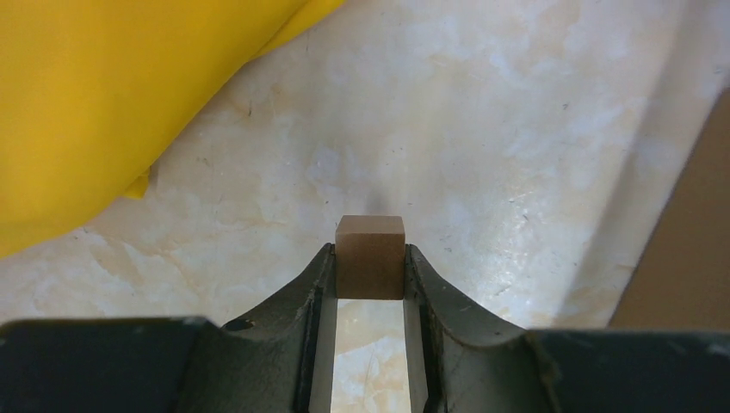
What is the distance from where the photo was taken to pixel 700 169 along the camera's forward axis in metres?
0.156

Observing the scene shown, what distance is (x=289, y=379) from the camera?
5.9 centimetres

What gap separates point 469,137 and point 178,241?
143 millimetres

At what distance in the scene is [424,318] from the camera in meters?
0.083

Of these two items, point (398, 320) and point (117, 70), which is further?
point (398, 320)

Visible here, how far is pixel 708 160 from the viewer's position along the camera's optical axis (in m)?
0.154

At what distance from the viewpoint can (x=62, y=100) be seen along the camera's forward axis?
4.41 inches

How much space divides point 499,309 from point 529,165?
70mm

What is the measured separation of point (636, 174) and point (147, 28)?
0.649 ft

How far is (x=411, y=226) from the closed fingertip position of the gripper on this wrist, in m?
0.031

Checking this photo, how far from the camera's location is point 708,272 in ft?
0.459

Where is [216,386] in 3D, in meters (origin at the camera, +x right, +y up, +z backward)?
(-0.017, -0.020, -0.040)

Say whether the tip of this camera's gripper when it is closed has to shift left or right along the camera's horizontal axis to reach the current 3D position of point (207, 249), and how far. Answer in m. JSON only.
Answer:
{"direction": "left", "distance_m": 0.078}

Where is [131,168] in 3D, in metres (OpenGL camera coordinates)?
(-0.084, 0.013, -0.129)

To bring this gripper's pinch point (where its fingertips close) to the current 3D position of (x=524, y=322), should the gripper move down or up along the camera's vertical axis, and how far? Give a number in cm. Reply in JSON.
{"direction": "down", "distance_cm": 3.7}

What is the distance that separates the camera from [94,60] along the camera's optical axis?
0.111 m

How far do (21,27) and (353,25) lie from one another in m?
0.108

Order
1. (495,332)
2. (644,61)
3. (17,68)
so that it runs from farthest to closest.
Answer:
(644,61) > (17,68) > (495,332)

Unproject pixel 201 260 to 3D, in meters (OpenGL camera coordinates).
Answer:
(-0.081, -0.026, -0.177)

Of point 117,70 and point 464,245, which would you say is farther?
point 464,245

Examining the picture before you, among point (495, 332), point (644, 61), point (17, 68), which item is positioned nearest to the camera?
point (495, 332)

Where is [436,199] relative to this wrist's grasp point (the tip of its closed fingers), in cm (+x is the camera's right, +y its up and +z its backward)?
(2.9, 2.3, -2.0)

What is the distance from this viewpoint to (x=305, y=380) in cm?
7.1

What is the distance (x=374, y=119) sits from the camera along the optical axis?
163 millimetres

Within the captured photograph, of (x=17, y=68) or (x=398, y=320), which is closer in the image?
(x=17, y=68)

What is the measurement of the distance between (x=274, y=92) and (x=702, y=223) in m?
0.185

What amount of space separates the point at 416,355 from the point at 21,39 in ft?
0.467
